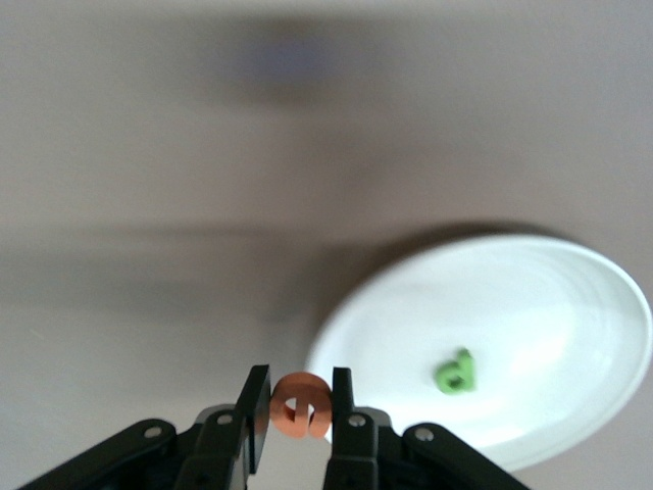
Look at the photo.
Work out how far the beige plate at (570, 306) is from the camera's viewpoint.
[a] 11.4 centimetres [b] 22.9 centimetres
[b]

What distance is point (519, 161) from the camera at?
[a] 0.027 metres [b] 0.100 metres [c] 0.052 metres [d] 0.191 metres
[d]

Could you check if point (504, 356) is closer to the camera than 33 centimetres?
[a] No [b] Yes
[b]

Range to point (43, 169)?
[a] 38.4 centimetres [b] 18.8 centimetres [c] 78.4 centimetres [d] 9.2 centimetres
[b]

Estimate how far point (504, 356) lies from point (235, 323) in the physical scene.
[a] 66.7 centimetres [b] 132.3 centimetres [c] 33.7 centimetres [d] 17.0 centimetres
[d]

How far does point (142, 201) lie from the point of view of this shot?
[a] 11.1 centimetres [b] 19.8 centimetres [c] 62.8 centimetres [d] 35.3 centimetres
[b]

